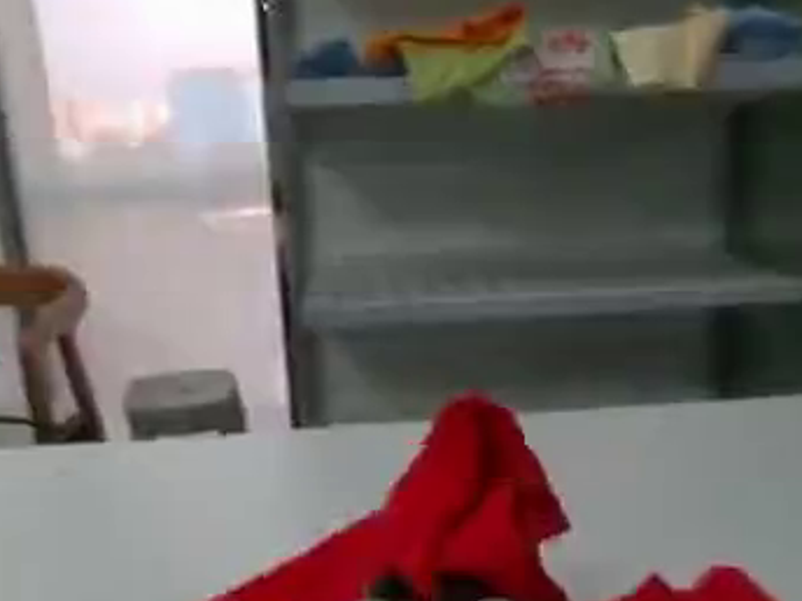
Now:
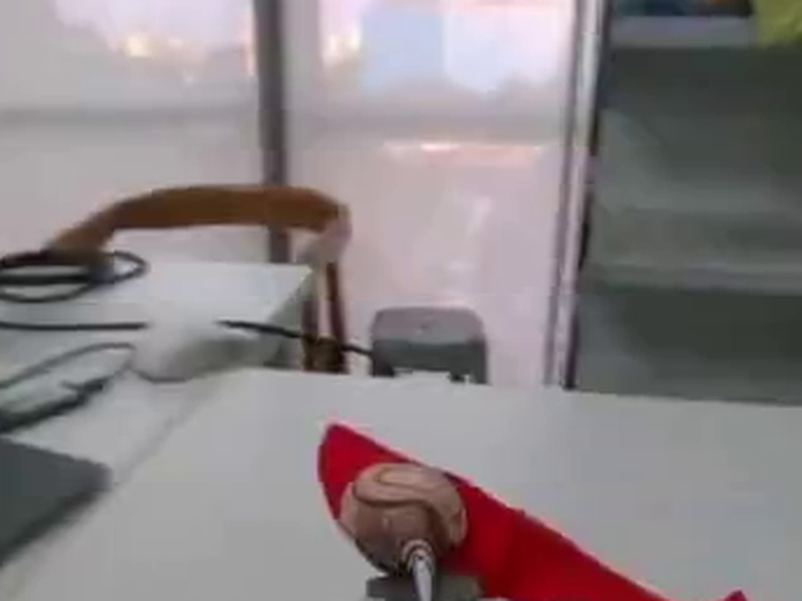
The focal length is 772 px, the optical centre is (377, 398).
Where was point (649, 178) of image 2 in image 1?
[369, 226]
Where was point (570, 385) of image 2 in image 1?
[298, 424]
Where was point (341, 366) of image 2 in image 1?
[94, 441]
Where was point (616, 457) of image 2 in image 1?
[190, 495]
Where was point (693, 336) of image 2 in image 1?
[434, 368]
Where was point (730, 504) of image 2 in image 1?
[276, 524]
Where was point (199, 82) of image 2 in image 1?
out of view
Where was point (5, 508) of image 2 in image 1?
out of view
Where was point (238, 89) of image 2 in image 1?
out of view
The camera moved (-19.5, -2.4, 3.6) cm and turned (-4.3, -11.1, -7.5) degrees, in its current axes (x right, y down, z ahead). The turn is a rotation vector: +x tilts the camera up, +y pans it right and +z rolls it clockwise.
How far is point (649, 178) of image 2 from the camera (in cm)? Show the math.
Same point in image 1: (369, 226)
Lens distortion: small
Without the rotation = (369, 226) rotated by (4.3, 11.1, 7.5) degrees = (549, 170)
Disparity in x = 549 - 649 = -100 px
Pixels from centre = 549 - 377 = 172 px
Depth = (focal length * move right - pixels from centre * move ahead) / disparity = (772 * (-19.5) - 172 * 3.6) / (-100) = (-15054 - 619.2) / (-100) = -15673.2 / (-100) = 156.7 cm
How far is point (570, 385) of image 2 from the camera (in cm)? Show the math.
Same point in image 1: (298, 424)
Lens distortion: small
Without the rotation = (298, 424) rotated by (4.3, 11.1, 7.5) degrees = (449, 365)
Disparity in x = 449 - 570 = -121 px
Pixels from centre = 449 - 377 = 72 px
Depth = (focal length * move right - pixels from centre * move ahead) / disparity = (772 * (-19.5) - 72 * 3.6) / (-121) = (-15054 - 259.2) / (-121) = -15313.2 / (-121) = 126.6 cm
